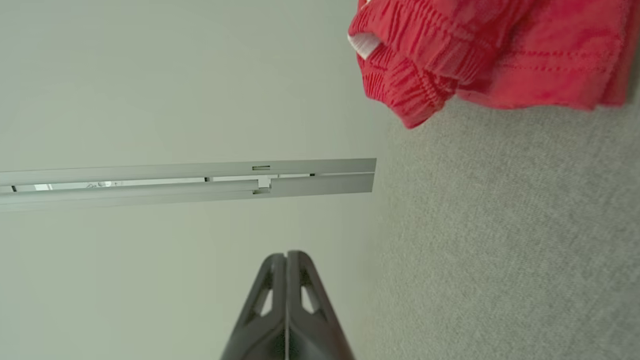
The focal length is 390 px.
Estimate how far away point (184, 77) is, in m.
0.682
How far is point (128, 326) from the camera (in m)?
0.977
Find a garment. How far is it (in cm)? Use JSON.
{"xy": [497, 26], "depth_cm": 13.5}
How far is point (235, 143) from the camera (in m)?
0.752
